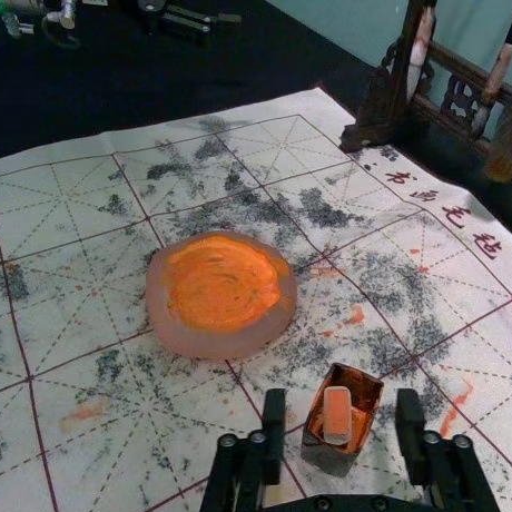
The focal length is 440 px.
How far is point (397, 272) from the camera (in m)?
0.310
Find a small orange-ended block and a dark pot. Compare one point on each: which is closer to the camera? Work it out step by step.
Small orange-ended block: at (337, 414), depth ≈ 16.9 cm
Dark pot: at (331, 459), depth ≈ 22.3 cm
Comparison: 16.9 < 22.3
Closer: small orange-ended block
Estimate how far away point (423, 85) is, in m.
0.414
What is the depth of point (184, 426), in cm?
22.7
